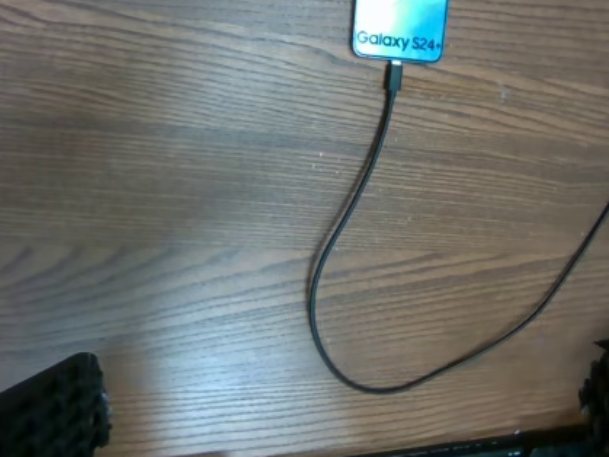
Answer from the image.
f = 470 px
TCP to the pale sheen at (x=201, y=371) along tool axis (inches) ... 8.6
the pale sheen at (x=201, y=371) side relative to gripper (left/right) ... left
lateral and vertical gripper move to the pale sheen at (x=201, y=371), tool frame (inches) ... left by 4.2, down by 8.5
